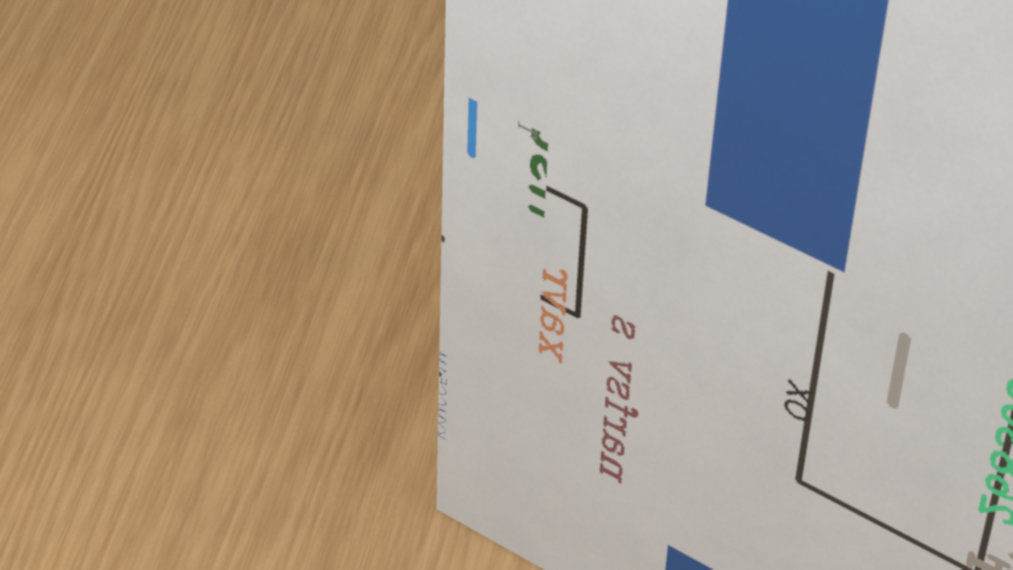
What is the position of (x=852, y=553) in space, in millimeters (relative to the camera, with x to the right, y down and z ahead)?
(67, 52, 513)

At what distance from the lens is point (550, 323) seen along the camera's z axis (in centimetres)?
52.9

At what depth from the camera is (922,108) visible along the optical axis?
43.8 centimetres

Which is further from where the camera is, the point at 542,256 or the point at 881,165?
the point at 542,256

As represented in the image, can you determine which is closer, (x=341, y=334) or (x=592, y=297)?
(x=592, y=297)

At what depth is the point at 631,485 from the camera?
54.3 centimetres

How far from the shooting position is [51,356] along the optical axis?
2.044 feet

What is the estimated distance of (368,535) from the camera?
0.586m

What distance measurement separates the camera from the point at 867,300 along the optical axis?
0.471m

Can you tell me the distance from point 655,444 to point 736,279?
0.055 m

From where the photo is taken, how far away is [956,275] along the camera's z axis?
0.454 metres

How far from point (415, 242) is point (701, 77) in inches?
7.91

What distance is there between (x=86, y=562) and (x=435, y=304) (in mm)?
112

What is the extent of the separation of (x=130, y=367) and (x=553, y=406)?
12.5 centimetres

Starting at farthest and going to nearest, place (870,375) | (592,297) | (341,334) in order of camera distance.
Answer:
(341,334)
(592,297)
(870,375)

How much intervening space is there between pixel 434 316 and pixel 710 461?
13.0 centimetres

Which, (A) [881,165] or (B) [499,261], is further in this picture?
(B) [499,261]

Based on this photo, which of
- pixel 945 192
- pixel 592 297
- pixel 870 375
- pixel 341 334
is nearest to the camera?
pixel 945 192

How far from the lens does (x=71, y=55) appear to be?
0.705 metres

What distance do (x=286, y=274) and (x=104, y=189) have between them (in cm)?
5.6

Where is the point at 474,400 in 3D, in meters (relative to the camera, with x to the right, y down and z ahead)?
(-0.007, 0.024, 0.559)

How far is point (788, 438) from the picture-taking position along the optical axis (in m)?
0.505

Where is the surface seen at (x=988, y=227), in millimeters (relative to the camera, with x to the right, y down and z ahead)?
(81, -10, 444)
